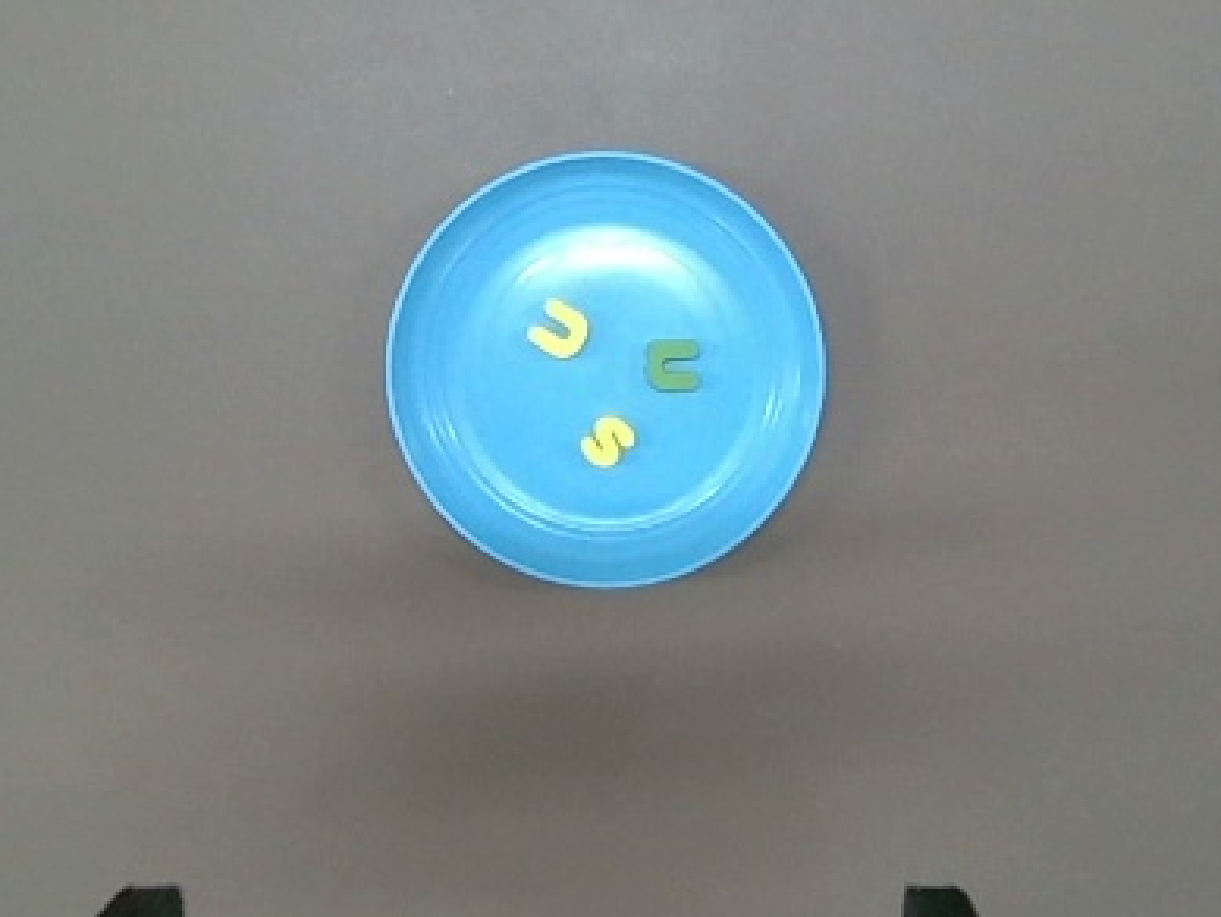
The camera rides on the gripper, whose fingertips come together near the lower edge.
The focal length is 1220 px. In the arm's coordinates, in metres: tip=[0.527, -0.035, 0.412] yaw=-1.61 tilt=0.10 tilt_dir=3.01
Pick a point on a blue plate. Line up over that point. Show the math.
Blue plate: at (604, 353)
Going straight down, the gripper lands at: (610, 420)
Offset right in the picture ≈ -0.002 m
Offset up in the picture ≈ 0.031 m
Picture right, in the arm's axes = (cos(yaw), sin(yaw)) = (cos(-1.61), sin(-1.61)) = (-0.039, -0.999)
Picture up, in the arm's axes = (-sin(yaw), cos(yaw)) = (0.999, -0.039)
Move = offset right × picture right + offset up × picture up = -0.002 × (-0.039, -0.999) + 0.031 × (0.999, -0.039) = (0.031, 0.001) m
Target = tip + move = (0.527, -0.035) + (0.031, 0.001) = (0.558, -0.034) m
Distance to move = √(0.031² + 0.001²) = 0.031 m
Already lined up (within 0.02 m)? 0.031 ≥ 0.02, so no
